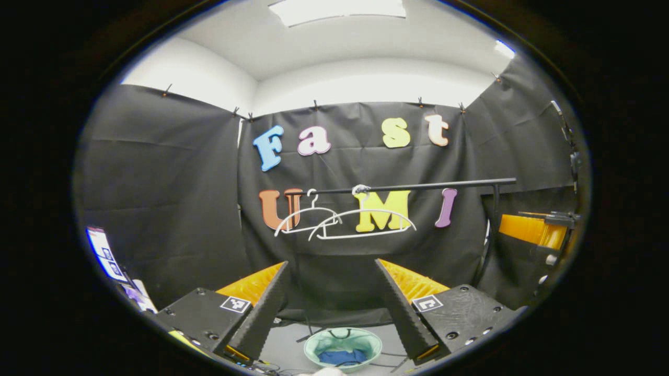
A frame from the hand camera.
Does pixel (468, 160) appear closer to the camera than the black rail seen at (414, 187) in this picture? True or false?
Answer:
false
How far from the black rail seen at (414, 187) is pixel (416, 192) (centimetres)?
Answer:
Roughly 54.9 centimetres in a straight line.
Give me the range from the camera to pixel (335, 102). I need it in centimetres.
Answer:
105.5 centimetres.
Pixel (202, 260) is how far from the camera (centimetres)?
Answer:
The depth is 65.4 centimetres.
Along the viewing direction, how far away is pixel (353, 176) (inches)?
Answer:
It's 38.6 inches away.
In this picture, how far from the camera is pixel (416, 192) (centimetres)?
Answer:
Looks like 89.3 centimetres.
